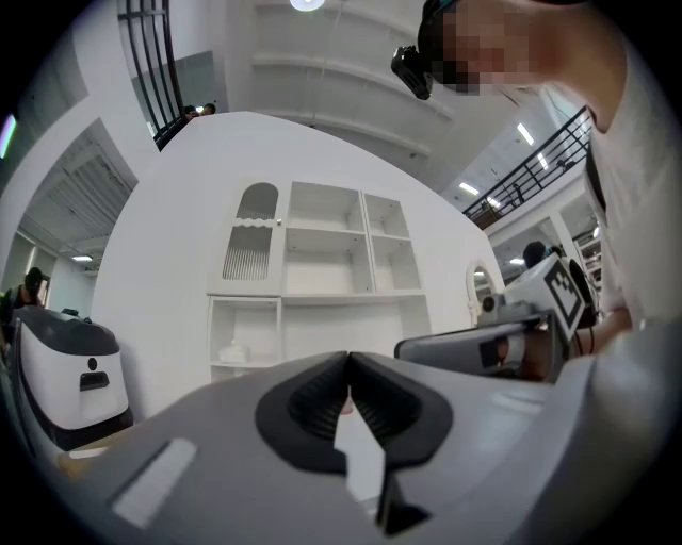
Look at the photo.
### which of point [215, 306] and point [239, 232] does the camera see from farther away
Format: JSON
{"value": "point [239, 232]"}

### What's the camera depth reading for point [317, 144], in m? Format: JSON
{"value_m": 1.382}

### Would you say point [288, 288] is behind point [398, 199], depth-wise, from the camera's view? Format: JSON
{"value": false}

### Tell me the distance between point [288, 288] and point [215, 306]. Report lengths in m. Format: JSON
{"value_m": 0.380}

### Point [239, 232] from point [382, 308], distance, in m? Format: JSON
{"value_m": 0.874}

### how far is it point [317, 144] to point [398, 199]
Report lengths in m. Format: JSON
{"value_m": 1.112}

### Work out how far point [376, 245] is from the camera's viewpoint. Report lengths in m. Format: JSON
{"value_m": 0.926}

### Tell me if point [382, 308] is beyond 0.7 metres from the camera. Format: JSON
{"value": true}

